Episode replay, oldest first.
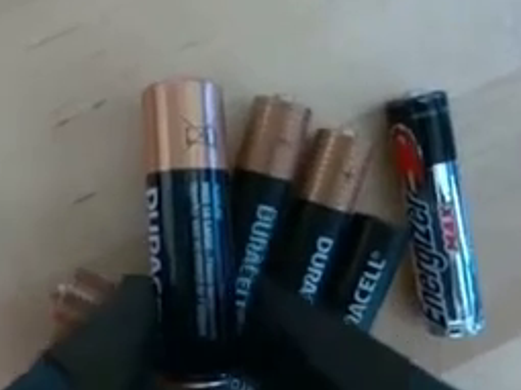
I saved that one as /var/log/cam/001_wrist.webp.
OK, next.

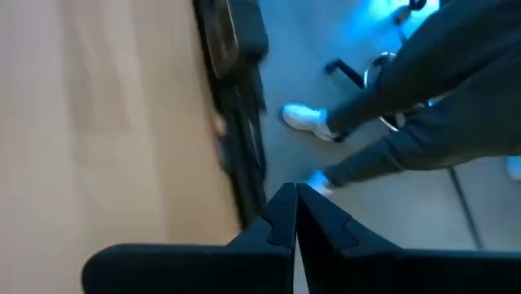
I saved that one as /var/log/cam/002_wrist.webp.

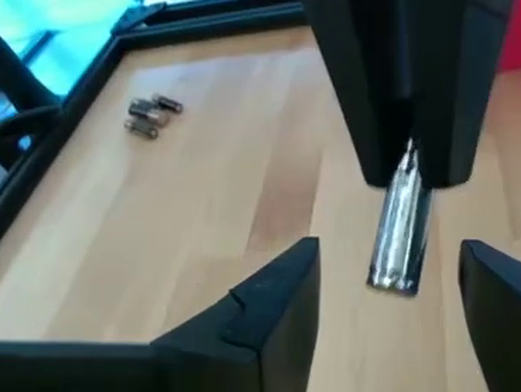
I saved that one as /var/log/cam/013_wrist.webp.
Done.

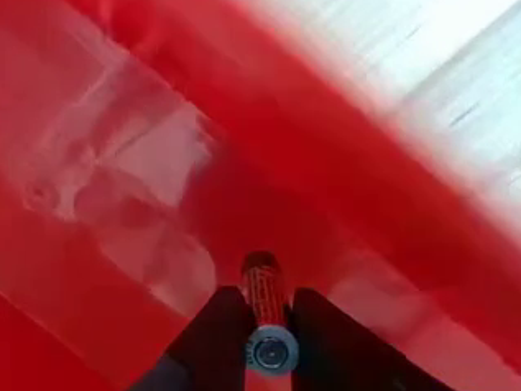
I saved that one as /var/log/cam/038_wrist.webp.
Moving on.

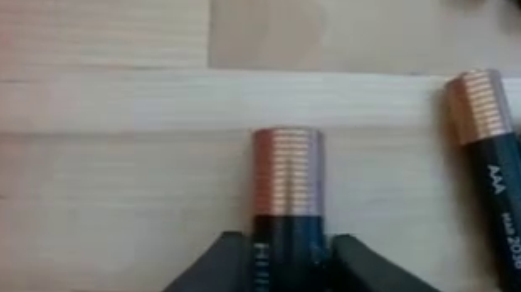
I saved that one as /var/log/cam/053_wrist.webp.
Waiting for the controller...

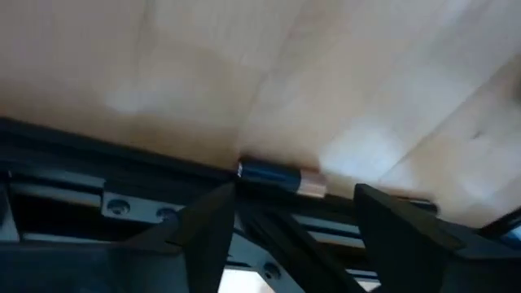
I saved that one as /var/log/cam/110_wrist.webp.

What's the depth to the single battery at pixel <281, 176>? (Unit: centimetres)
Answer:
About 13.0 centimeters
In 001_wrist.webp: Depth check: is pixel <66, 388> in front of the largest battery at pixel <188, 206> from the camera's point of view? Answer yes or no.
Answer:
Yes
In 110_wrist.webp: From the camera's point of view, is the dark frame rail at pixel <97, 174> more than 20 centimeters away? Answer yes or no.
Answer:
No
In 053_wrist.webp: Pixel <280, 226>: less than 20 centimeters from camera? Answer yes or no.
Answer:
Yes
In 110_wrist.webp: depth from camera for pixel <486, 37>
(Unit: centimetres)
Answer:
About 10.3 centimeters
